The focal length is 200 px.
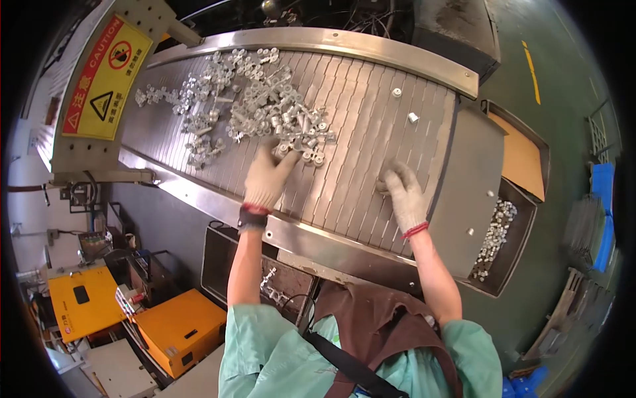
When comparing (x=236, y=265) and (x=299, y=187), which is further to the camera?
(x=299, y=187)

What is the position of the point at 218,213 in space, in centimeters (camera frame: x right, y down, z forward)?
(-31.9, 3.5, 58.8)

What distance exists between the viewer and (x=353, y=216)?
1.686 ft

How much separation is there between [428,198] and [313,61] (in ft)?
1.700

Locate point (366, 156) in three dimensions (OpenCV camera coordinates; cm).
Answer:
(12.1, -11.7, 50.2)

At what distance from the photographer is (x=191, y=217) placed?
6.381 ft

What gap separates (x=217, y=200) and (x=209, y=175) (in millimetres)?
106

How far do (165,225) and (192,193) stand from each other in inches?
85.02

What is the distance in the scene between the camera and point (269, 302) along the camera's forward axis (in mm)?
876

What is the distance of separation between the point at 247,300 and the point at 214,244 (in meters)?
0.532

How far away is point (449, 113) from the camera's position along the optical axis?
435 millimetres

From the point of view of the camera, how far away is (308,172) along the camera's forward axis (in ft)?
1.775

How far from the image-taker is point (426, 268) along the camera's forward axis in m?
0.372

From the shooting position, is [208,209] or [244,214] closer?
[244,214]

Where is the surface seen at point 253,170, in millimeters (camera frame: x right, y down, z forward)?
(-137, -66, 404)

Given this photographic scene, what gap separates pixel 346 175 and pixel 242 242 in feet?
0.980

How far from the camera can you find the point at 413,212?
38.5 cm

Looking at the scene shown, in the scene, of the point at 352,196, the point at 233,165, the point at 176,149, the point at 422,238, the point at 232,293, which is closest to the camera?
the point at 232,293

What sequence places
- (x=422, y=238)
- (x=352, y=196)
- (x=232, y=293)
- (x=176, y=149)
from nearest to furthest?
(x=232, y=293) < (x=422, y=238) < (x=352, y=196) < (x=176, y=149)

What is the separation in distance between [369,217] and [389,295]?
0.225m

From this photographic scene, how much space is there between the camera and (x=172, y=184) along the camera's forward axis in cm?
65.0

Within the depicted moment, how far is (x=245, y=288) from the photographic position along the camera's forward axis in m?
0.344

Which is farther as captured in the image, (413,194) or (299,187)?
(299,187)
